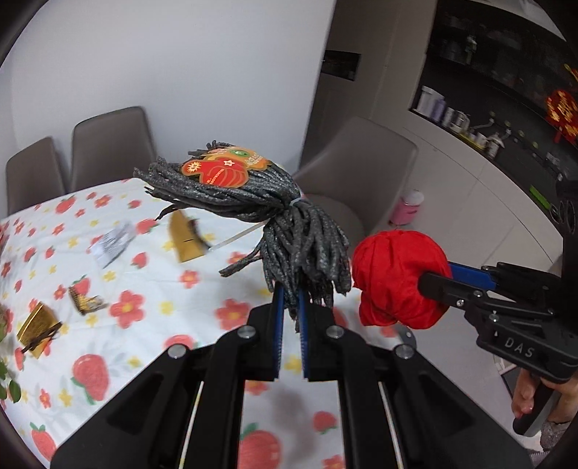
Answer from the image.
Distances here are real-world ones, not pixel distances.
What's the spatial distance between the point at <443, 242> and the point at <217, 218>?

72.7 inches

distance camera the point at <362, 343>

2.7 inches

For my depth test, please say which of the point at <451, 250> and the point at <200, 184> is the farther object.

The point at <451, 250>

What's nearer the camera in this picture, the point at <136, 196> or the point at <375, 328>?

The point at <375, 328>

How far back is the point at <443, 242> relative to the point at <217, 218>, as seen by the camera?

44.3 inches

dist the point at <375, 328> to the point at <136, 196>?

23.4 inches

